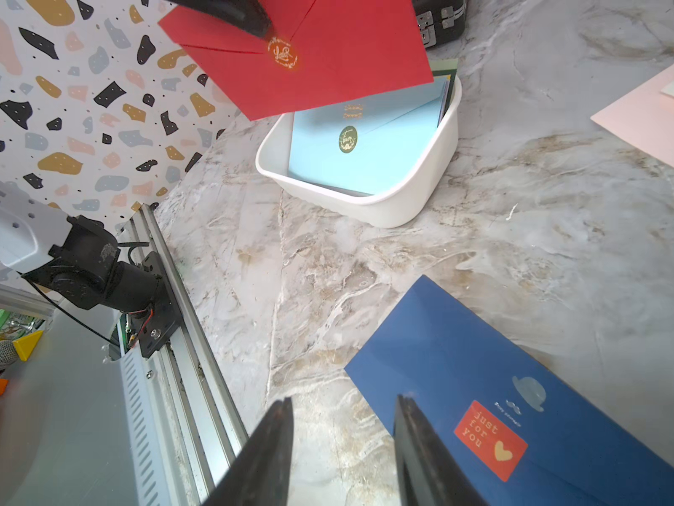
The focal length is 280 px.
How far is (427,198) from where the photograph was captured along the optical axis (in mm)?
282

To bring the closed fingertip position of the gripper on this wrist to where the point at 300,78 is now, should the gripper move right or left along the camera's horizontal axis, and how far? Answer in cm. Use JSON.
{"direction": "left", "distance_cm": 3.4}

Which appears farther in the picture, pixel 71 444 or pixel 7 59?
pixel 7 59

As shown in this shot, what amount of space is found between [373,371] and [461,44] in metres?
0.413

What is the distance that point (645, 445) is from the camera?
0.153 meters

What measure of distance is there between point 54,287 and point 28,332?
1.483 ft

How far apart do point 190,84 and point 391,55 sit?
2.002 feet

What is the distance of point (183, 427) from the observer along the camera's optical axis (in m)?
0.319

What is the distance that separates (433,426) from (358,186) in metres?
0.234

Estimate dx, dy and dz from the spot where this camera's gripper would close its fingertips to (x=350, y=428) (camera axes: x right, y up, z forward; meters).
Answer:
(0.008, -0.084, 0.137)

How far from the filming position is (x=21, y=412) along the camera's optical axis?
50.8 centimetres

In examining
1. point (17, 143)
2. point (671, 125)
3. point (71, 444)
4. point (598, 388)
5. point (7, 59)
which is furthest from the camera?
point (17, 143)

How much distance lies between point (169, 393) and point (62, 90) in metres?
0.565

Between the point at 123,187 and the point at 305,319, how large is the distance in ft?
1.965

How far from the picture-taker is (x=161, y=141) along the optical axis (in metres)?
0.650

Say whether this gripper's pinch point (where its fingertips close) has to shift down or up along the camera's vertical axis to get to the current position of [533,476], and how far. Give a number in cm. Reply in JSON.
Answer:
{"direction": "down", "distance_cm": 7.6}

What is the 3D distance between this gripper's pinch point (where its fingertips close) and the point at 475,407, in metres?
0.148

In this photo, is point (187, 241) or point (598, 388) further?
point (187, 241)

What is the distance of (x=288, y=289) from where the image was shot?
1.100 feet

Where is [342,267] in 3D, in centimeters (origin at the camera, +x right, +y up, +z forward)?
(0.7, -1.5, 31.1)

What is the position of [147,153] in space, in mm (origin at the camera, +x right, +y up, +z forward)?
(-425, 209, 646)

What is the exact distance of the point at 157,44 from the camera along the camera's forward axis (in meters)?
0.579

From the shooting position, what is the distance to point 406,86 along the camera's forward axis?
209 mm

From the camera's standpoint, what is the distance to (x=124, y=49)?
1.822 ft

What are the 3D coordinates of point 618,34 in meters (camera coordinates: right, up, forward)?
(0.281, 0.203, 0.273)

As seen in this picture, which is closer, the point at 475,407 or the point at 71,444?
the point at 475,407

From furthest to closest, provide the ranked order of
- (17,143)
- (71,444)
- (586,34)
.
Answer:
(17,143) > (71,444) > (586,34)
